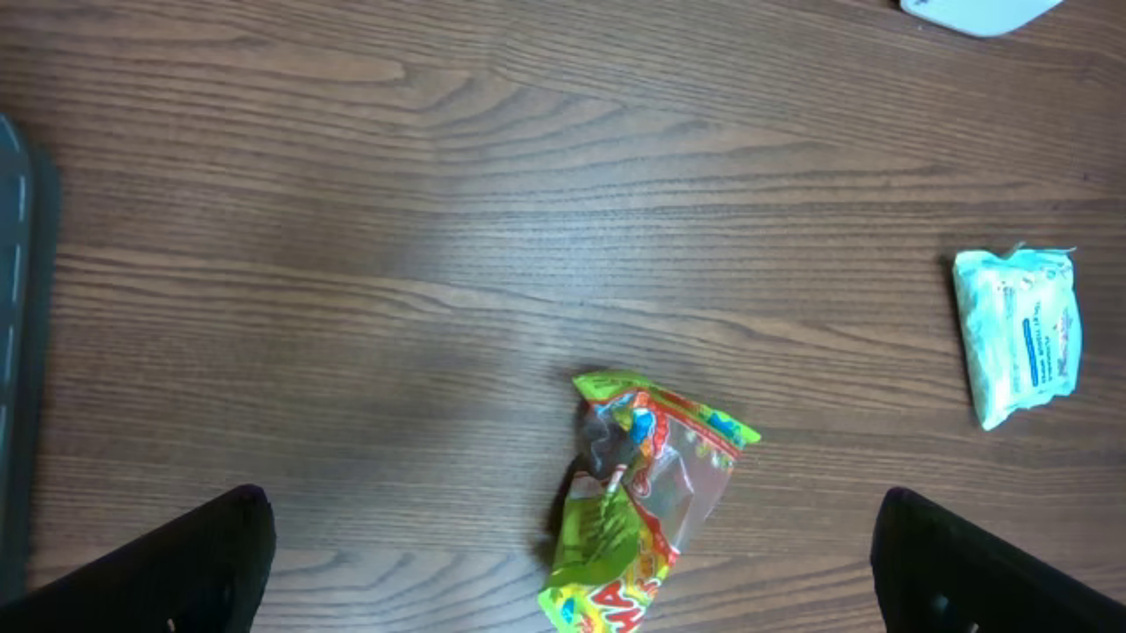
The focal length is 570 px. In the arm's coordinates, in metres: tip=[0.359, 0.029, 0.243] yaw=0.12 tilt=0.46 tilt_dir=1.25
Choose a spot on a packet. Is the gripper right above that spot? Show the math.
Packet: at (1023, 331)
Going straight down, the gripper lands at: (475, 356)
Offset right in the picture ~ 0.368 m
Offset up in the picture ~ 0.015 m
Picture right, in the arm's axes = (cos(yaw), sin(yaw)) = (cos(0.12), sin(0.12)) = (0.993, 0.120)
Picture up, in the arm's axes = (-sin(yaw), cos(yaw)) = (-0.120, 0.993)
Move = offset right * picture right + offset up * picture up = 0.368 * (0.993, 0.120) + 0.015 * (-0.120, 0.993) = (0.364, 0.059) m
Goal = tip + move = (0.359, 0.029) + (0.364, 0.059) = (0.723, 0.088) m
Distance to move = sqrt(0.364**2 + 0.059**2) = 0.369 m
Lined up (within 0.02 m)? 0.369 >= 0.02, so no
